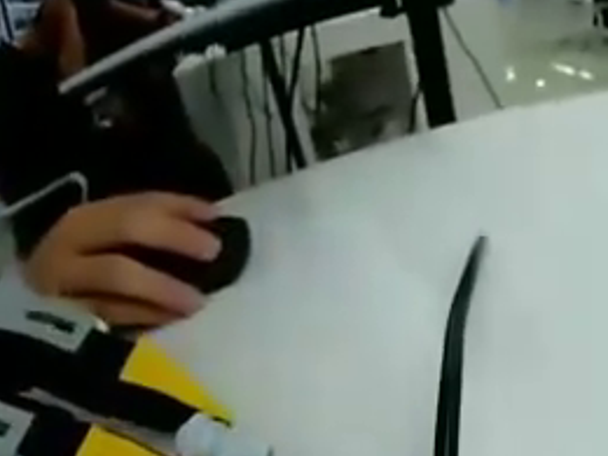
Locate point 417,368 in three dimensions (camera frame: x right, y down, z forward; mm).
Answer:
(44, 56, 188)

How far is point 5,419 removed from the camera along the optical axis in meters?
0.147

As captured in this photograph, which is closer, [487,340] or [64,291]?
[487,340]

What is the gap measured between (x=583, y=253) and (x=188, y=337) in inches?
8.18

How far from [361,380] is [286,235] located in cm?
14.1

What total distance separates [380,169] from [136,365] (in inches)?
9.47

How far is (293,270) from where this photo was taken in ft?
0.912

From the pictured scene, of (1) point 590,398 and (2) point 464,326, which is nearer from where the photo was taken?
(1) point 590,398

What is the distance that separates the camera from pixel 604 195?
25.7cm

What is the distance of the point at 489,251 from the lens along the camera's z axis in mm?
240

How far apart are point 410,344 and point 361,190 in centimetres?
16.2

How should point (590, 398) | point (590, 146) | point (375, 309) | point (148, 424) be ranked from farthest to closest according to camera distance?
1. point (590, 146)
2. point (375, 309)
3. point (148, 424)
4. point (590, 398)

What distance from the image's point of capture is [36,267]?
0.263m

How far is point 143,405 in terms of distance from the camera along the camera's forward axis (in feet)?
0.579

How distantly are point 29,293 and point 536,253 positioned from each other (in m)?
0.242

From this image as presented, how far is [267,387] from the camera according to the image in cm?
20.4

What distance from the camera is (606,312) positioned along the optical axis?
179mm

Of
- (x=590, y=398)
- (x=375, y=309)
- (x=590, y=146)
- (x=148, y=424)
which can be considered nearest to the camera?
(x=590, y=398)

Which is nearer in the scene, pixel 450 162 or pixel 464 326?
pixel 464 326

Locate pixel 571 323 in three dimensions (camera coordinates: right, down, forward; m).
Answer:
(0.110, 0.038, 0.180)

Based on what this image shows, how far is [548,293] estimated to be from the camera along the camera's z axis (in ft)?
0.659

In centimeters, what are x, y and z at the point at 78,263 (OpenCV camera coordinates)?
(-12.8, 1.5, 25.9)

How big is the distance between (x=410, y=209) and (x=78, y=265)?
7.86 inches
